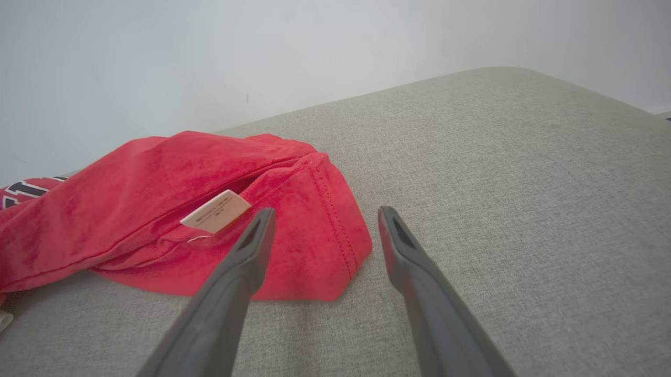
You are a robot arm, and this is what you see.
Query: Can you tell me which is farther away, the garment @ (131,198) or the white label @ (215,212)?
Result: The farther one is the garment.
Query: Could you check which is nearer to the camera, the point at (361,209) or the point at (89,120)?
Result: The point at (361,209), I think.
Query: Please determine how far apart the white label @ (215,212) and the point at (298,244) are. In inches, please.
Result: About 2.0 inches.
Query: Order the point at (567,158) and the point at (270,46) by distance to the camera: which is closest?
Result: the point at (567,158)
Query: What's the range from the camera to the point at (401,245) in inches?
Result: The camera is 3.5 inches from the point at (401,245).
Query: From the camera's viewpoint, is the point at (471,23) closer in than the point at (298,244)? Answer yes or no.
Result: no
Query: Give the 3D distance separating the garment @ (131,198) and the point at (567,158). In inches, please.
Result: They're about 12.7 inches apart.
